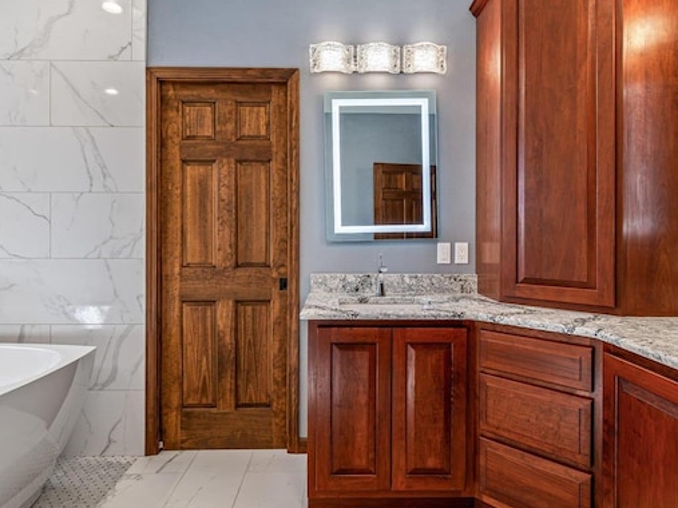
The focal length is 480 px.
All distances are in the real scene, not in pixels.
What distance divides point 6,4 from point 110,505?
267cm

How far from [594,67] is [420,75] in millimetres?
968

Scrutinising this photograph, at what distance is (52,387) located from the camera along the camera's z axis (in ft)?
6.58

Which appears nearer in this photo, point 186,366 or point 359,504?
point 359,504

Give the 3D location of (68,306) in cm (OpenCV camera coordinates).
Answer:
(-151, 29, 269)

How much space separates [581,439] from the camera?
173 centimetres

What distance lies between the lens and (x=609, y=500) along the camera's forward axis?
5.39 feet

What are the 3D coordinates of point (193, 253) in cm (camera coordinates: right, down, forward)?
(-84, 0, 278)

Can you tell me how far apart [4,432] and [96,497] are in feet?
2.35

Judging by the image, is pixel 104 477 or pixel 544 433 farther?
pixel 104 477

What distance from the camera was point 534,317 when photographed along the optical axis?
1.90 metres

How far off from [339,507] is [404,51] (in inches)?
91.2

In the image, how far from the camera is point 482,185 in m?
2.58

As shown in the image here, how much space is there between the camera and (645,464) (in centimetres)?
143

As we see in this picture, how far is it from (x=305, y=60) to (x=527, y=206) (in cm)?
145

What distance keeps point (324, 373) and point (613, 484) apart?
3.59ft

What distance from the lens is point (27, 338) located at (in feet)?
8.80

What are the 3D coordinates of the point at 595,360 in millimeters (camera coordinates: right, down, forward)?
(899, 372, 1700)

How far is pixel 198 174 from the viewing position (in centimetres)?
277

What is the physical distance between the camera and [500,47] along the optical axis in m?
2.26
